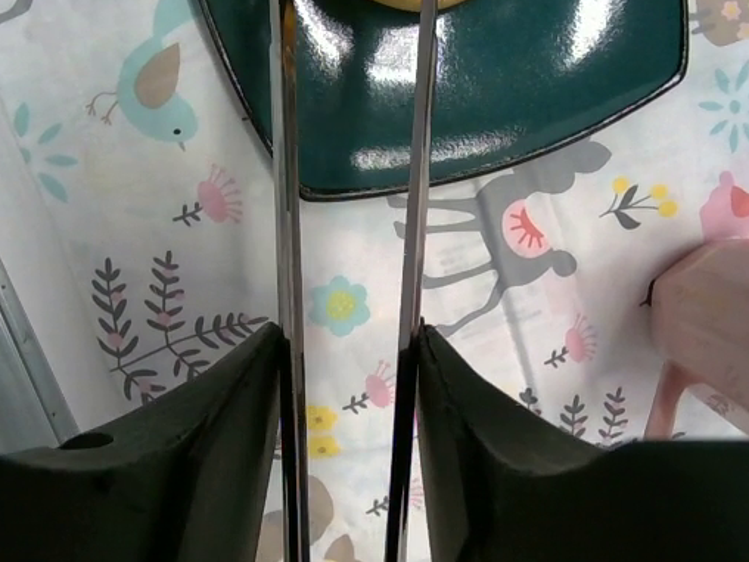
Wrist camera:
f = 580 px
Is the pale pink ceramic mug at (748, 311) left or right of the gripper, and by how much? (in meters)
About 0.143 meters to the right.
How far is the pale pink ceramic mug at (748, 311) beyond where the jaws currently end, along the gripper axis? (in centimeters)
Roughly 4.0 centimeters ahead of the tips.
